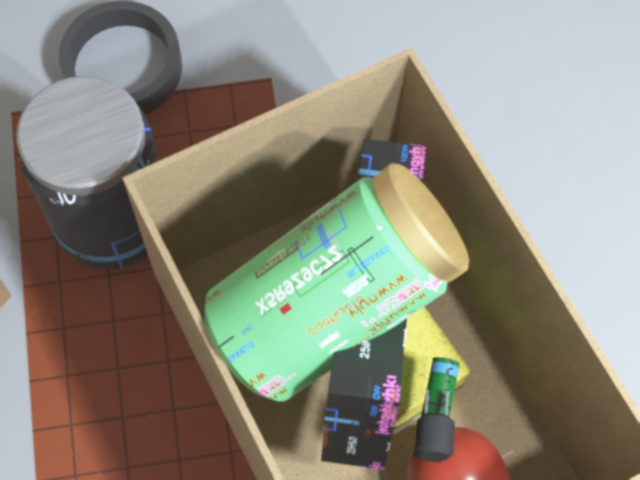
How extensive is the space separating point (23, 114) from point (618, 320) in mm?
442

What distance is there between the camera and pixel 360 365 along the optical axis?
0.692m

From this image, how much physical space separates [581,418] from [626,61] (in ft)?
1.079

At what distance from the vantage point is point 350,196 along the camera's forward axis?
68.6 centimetres

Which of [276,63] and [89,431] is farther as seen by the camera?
[276,63]

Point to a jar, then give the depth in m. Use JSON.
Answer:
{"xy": [334, 283], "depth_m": 0.675}

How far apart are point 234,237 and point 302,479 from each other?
18.2 cm

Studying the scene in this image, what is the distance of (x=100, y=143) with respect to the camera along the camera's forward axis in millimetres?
788

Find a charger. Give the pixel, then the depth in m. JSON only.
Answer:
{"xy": [435, 434], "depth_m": 0.752}

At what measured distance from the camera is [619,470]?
2.493 ft

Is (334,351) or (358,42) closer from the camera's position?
(334,351)

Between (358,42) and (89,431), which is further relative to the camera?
(358,42)

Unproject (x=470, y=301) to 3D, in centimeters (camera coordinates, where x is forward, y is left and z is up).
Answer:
(89.6, -10.9, -4.5)

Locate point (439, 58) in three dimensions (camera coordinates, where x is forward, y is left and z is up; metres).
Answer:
(0.977, -0.095, 0.144)

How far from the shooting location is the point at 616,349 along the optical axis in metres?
0.887

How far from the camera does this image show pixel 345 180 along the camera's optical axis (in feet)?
2.987

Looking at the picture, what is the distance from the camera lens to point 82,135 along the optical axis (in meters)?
0.790

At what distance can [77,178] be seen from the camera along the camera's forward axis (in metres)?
0.779

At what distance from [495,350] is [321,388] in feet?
0.418
